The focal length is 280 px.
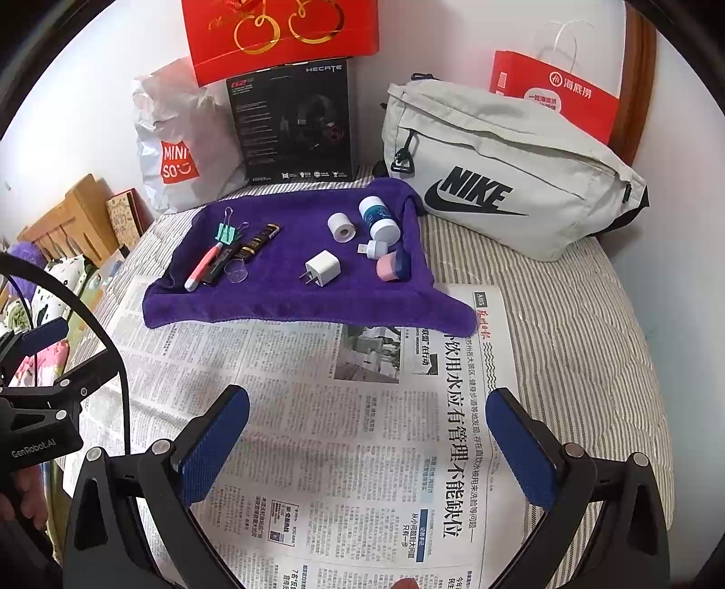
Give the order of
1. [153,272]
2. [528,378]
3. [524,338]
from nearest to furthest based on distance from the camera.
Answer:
[528,378]
[524,338]
[153,272]

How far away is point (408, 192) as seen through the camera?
14.33 inches

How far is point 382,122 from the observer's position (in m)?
0.441

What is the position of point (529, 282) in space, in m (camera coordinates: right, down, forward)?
(0.209, -0.033, 0.320)

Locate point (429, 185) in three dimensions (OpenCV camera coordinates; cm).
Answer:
(8.5, -17.2, 35.7)

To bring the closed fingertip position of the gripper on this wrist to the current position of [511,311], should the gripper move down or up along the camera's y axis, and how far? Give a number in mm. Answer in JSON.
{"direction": "up", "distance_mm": 33}

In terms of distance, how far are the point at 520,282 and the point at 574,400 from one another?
0.164m

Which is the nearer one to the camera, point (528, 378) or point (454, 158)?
point (528, 378)

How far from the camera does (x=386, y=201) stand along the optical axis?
0.385 meters

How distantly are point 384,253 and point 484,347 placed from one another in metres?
0.155

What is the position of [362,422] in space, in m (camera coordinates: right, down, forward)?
(-0.005, 0.098, 0.224)

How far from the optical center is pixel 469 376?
0.245m

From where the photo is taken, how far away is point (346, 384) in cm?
24.9

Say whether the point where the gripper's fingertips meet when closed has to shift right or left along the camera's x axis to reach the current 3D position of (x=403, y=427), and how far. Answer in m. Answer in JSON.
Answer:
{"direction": "right", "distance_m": 0.029}

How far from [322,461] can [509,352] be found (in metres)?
0.204

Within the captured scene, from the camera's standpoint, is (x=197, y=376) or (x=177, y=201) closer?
(x=197, y=376)

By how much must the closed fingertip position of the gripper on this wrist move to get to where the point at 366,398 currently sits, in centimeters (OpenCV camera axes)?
(-0.3, 4.4, 10.9)

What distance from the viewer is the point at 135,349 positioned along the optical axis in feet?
0.878

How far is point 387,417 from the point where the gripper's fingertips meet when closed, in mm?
114

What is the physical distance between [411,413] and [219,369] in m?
0.196

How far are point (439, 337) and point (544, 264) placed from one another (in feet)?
0.718

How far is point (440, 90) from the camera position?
0.290 meters

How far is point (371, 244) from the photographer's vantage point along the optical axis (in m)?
0.324

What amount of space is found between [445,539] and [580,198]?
0.389 meters

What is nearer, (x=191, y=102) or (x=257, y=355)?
(x=257, y=355)

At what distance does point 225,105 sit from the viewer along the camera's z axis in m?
0.371

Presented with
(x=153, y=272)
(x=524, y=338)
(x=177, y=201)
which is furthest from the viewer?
(x=177, y=201)
